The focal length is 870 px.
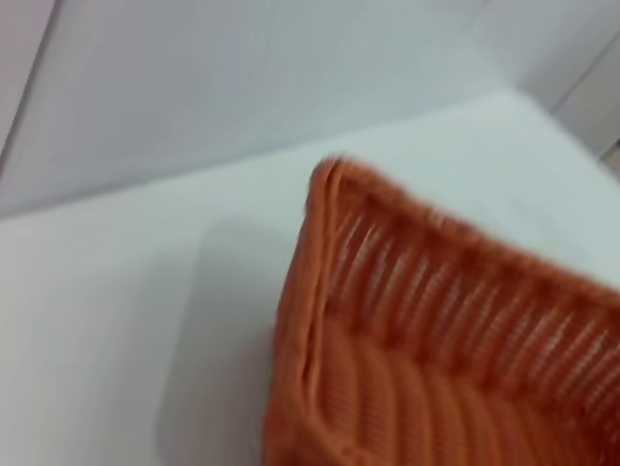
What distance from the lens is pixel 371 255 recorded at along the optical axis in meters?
0.544

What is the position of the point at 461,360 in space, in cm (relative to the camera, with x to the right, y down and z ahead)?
(10.2, 8.6, 58.5)

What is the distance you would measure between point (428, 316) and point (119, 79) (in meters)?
0.245

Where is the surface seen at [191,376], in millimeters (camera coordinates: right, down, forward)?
(-68, 82, 498)

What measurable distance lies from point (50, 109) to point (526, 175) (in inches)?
20.98

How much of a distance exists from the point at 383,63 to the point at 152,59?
0.257 m

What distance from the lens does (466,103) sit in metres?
0.906

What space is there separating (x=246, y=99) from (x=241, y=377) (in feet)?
0.619

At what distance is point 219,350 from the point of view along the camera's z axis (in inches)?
20.51

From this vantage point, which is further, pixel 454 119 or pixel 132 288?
pixel 454 119

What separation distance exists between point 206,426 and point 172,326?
0.224ft

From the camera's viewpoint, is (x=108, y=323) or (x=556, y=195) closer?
(x=108, y=323)

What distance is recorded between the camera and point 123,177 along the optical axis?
0.560m

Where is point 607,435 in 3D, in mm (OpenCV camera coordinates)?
(207, 141, 605)

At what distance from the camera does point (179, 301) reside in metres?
0.533

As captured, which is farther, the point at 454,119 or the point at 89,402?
the point at 454,119

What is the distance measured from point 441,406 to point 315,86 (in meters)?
0.246

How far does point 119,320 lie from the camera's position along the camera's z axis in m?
0.502

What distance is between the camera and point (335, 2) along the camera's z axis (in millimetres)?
558

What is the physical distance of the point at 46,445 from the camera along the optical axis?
0.428 meters

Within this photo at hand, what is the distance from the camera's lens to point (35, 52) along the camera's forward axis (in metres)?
0.413
